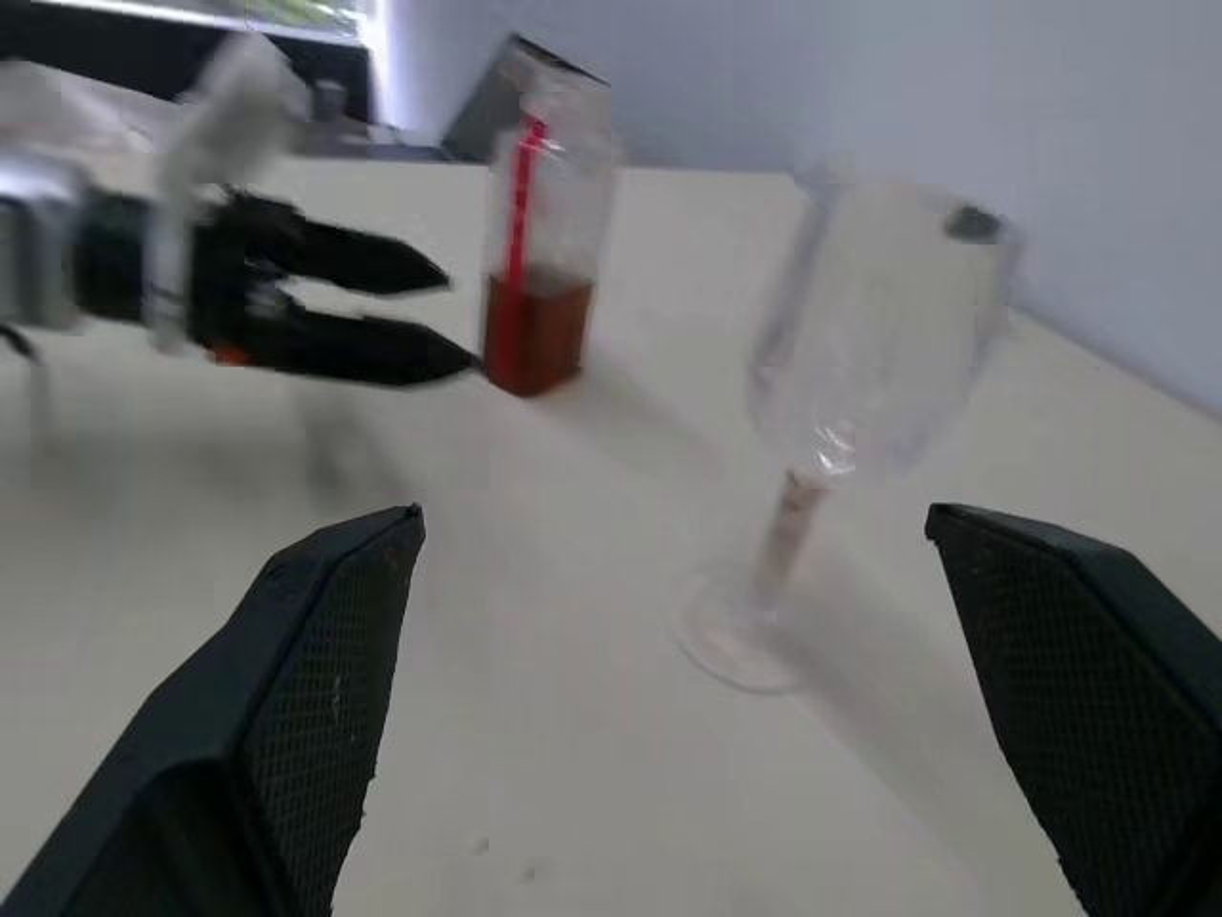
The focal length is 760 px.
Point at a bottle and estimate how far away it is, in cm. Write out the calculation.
Position in the image: (558, 163)
Edges: (516, 393), (571, 73)
Size in pixels = sqrt((571 - 516)**2 + (393 - 73)**2) = 325 px
Actual size ~ 16.3 cm
Depth = focal length * actual size / size in pixels = 760 * 16.3 / 325 = 38.1 cm
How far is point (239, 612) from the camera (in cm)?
6.9
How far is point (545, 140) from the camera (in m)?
0.347
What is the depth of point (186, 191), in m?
0.260
